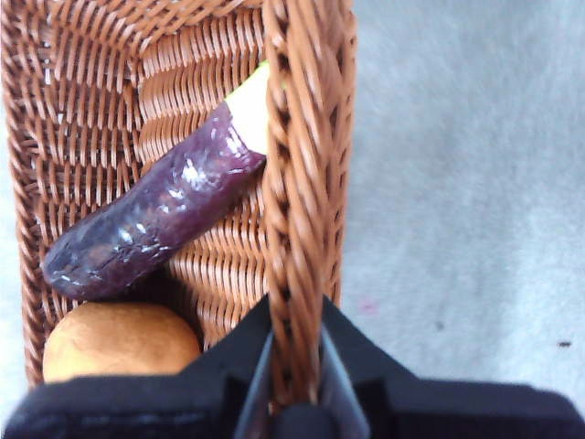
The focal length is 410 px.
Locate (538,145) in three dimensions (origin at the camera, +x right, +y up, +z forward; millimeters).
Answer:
(112, 34, 194)

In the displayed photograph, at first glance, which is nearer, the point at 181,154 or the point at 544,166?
the point at 181,154

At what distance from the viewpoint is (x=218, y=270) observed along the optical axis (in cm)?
18.4

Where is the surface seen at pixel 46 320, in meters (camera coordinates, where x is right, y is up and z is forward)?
(-0.126, -0.051, 0.205)

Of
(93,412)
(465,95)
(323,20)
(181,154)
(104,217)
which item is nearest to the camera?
(93,412)

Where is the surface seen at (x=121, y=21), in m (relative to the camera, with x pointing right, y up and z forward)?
(-0.091, 0.100, 0.211)

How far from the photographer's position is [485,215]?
0.663 ft

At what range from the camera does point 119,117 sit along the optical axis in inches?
8.94

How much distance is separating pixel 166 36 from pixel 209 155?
106mm

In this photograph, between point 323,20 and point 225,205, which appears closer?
point 323,20

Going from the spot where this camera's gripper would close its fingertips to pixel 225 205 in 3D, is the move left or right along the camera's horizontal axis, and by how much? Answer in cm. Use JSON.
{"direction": "left", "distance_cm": 2.8}

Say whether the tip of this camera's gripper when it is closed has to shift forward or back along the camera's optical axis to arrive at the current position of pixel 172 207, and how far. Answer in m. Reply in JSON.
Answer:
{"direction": "forward", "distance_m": 0.022}

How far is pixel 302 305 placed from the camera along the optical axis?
99mm

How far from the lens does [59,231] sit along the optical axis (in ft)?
0.690

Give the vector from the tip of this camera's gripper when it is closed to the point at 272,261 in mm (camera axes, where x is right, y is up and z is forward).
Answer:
(-6, 15, -33)

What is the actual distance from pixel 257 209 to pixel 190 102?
68 millimetres

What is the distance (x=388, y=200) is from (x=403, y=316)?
0.062 meters

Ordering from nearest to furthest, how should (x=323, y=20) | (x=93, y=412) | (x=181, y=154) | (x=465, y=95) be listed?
(x=93, y=412)
(x=323, y=20)
(x=181, y=154)
(x=465, y=95)

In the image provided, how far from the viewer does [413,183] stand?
0.218 m

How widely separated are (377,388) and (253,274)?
11.6 centimetres

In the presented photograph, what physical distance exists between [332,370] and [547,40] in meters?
0.191

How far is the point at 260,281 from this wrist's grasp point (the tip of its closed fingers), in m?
0.040

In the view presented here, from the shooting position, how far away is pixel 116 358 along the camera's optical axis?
0.168m

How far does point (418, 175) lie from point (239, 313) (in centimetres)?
11.6

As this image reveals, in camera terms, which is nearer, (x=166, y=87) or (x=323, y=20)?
(x=323, y=20)

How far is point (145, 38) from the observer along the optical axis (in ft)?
0.711

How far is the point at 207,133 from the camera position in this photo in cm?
14.1
